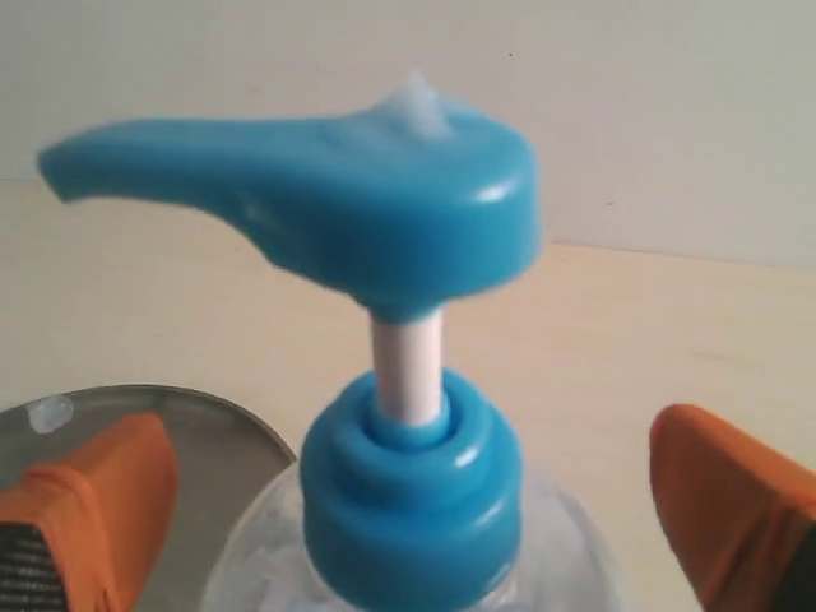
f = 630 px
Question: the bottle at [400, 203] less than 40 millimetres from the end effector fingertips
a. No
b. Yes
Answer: a

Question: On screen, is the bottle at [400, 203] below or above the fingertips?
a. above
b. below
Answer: a

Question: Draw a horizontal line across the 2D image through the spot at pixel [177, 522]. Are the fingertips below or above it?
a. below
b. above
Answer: b

